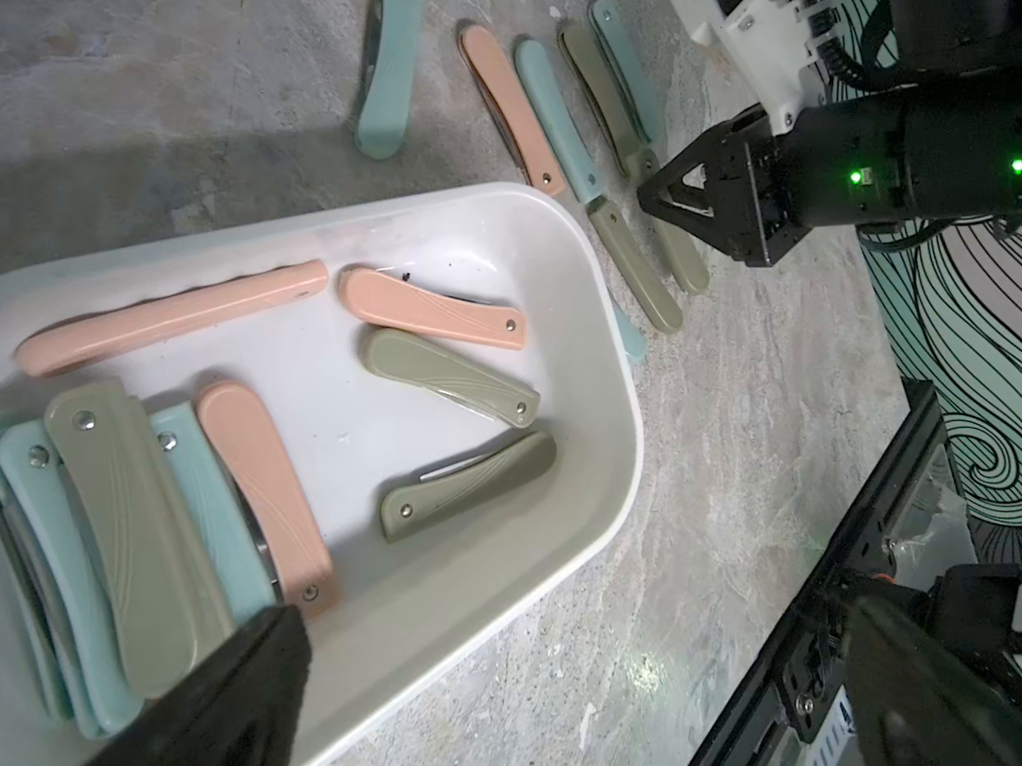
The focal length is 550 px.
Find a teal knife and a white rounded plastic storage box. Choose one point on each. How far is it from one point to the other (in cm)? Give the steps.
Teal knife: pixel (539, 81), depth: about 34.3 cm
White rounded plastic storage box: pixel (484, 241), depth: about 29.8 cm
Difference in the image plane: about 10.3 cm
Depth difference = 34.3 - 29.8 = 4.5 cm
Distance = sqrt(difference in the image plane^2 + depth difference^2) = sqrt(10.3^2 + 4.5^2) = 11.2 cm
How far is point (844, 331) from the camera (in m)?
0.550
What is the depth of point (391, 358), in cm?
26.3
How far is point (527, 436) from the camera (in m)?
0.301
